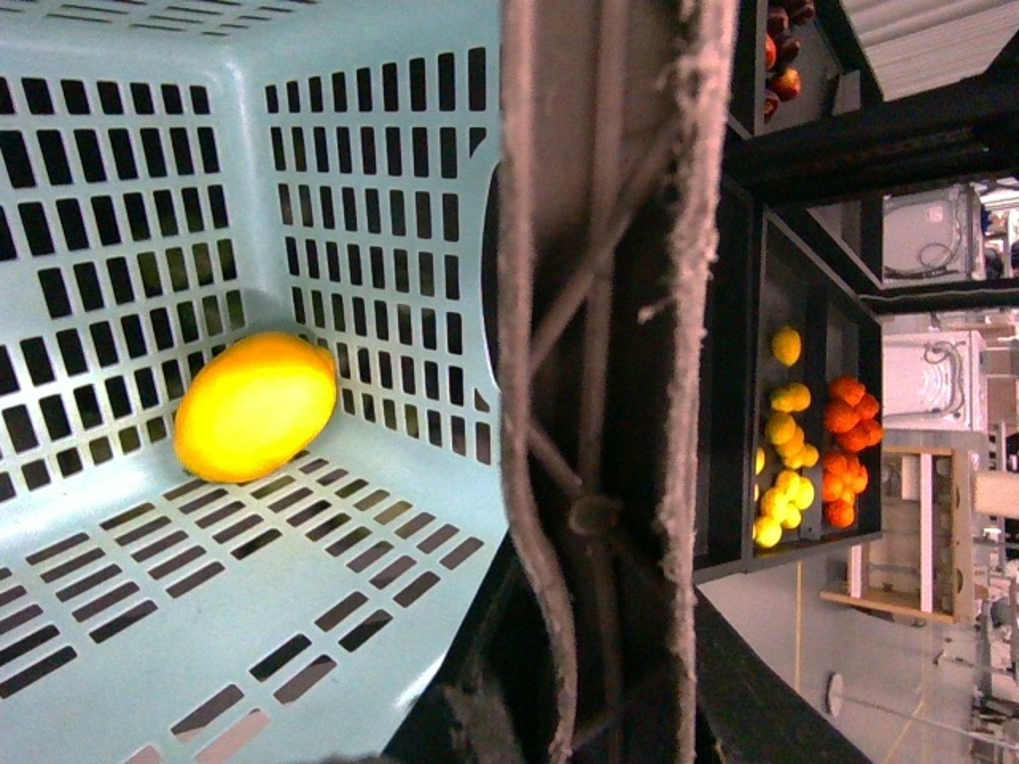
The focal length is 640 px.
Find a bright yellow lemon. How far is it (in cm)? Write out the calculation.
Pixel: (253, 405)
Opposite edges: (190, 471), (316, 345)
Size in the image = sqrt((316 - 190)**2 + (471 - 345)**2) = 178 px
Physical size ~ 4.2 cm
Depth = focal length * physical size / size in the image = 640 * 4.2 / 178 = 15.1 cm
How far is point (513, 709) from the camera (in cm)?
5.7
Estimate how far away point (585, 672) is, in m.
0.062
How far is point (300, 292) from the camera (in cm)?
16.6
